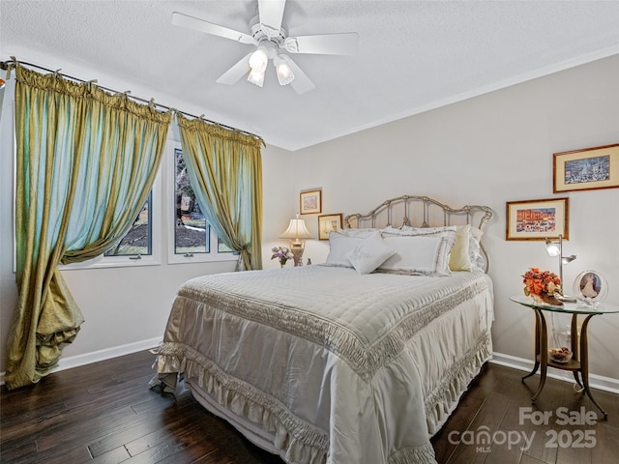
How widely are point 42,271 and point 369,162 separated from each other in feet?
11.4

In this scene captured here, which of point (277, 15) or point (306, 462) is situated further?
point (277, 15)

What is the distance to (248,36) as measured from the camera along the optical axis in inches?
74.2

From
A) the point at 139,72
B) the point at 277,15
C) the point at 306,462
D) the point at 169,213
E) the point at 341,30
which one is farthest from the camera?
the point at 169,213

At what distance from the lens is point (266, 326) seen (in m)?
1.50

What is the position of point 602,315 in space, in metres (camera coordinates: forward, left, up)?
(2.28, -2.31, -0.66)

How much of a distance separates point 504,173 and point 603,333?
4.94 feet

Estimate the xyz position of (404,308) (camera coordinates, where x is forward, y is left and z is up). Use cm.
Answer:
(147, -48, -39)

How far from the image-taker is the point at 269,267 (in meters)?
4.36

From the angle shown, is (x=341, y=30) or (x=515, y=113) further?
(x=515, y=113)

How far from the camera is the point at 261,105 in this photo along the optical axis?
3.31m

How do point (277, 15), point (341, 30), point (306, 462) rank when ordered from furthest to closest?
point (341, 30), point (277, 15), point (306, 462)

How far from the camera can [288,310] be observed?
4.68 ft

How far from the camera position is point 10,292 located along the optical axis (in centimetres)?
233

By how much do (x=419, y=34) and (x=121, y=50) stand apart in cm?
235

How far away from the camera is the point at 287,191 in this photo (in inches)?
183

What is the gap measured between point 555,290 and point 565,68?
1.88 m

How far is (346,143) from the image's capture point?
13.2 feet

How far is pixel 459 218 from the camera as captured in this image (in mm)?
2984

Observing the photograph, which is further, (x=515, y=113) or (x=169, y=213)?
(x=169, y=213)

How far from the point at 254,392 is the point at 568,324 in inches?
103

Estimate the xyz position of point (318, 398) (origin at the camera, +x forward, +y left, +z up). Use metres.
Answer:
(1.23, -0.04, -0.71)

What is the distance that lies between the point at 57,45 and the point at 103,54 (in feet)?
1.00
